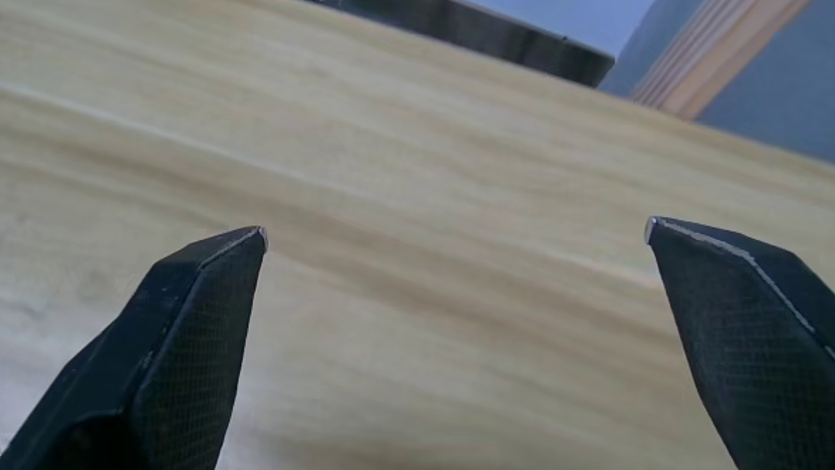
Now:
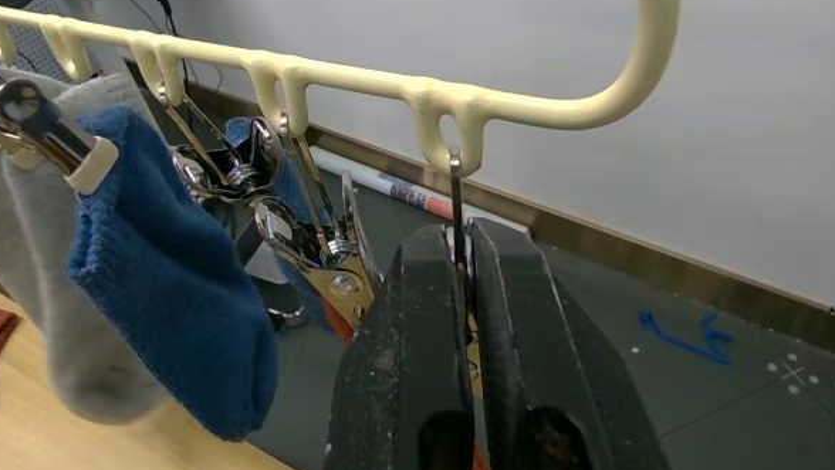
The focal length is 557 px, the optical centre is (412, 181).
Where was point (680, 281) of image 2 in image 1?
[455, 28]
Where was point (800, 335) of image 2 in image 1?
[546, 71]
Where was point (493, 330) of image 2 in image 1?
on the gripper
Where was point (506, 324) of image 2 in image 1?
on the gripper
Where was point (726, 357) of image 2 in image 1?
hidden
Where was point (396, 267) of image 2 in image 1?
on the gripper
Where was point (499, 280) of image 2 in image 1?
on the gripper
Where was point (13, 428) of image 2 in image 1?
out of view
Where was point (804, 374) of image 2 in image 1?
hidden
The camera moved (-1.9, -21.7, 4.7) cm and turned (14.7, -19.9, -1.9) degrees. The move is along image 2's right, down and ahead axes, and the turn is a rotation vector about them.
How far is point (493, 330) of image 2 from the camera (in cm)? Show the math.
Same point in image 1: it moves with the camera, so can't triangulate
Estimated depth ≈ 7.1 cm
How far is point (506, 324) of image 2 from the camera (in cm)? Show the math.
Same point in image 1: it moves with the camera, so can't triangulate
Estimated depth ≈ 6.9 cm
